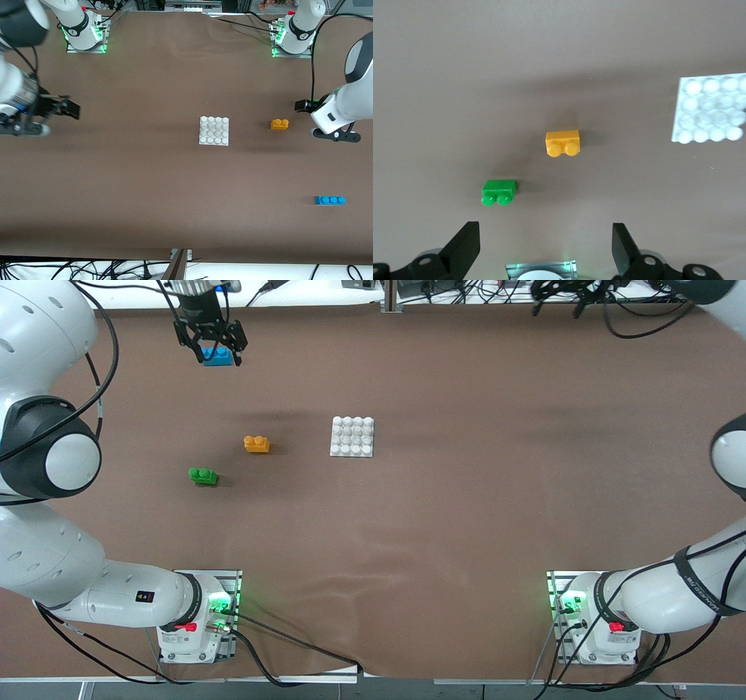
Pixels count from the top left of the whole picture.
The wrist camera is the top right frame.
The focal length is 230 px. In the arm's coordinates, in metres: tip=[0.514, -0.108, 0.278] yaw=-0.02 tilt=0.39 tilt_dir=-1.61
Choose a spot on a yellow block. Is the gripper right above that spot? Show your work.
Yellow block: pixel (563, 143)
Going straight down, the gripper lands at: (556, 105)
Gap right in the picture ≈ 0.011 m
Gap up in the picture ≈ -0.061 m
Picture right, in the arm's axes = (cos(yaw), sin(yaw)) = (cos(-0.02), sin(-0.02)) = (1.000, -0.020)
Picture up, in the arm's axes = (-sin(yaw), cos(yaw)) = (0.020, 1.000)
Move = gap right * picture right + gap up * picture up = 0.011 * (1.000, -0.020) + (-0.061) * (0.020, 1.000) = (0.010, -0.061) m
Goal = tip + move = (0.514, -0.108) + (0.010, -0.061) = (0.524, -0.169) m
Length of the move = sqrt(0.010^2 + (-0.061)^2) = 0.062 m
Lined up (within 0.02 m)? 0.062 >= 0.02, so no
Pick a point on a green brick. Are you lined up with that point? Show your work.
Green brick: pixel (499, 192)
Going straight down, the gripper lands at: (556, 105)
Gap right in the picture ≈ -0.121 m
Gap up in the picture ≈ -0.171 m
Picture right, in the arm's axes = (cos(yaw), sin(yaw)) = (cos(-0.02), sin(-0.02)) = (1.000, -0.020)
Picture up, in the arm's axes = (-sin(yaw), cos(yaw)) = (0.020, 1.000)
Move = gap right * picture right + gap up * picture up = -0.121 * (1.000, -0.020) + (-0.171) * (0.020, 1.000) = (-0.124, -0.169) m
Goal = tip + move = (0.514, -0.108) + (-0.124, -0.169) = (0.390, -0.277) m
Length of the move = sqrt((-0.124)^2 + (-0.169)^2) = 0.210 m
Lined up (within 0.02 m)? 0.210 >= 0.02, so no
